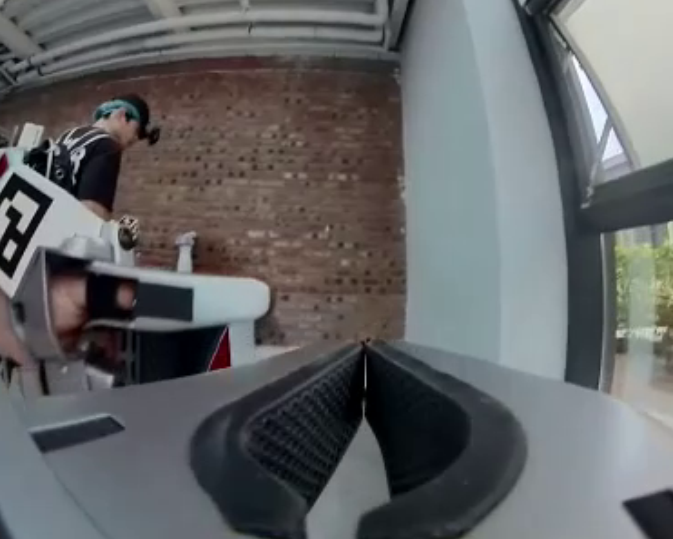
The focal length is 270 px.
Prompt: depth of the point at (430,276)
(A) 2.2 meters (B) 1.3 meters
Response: B

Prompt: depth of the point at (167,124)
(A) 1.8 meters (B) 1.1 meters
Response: A

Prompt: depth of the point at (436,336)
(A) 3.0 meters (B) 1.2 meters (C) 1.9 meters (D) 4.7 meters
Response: B

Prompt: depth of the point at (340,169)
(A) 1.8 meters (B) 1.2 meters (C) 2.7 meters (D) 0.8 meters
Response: A

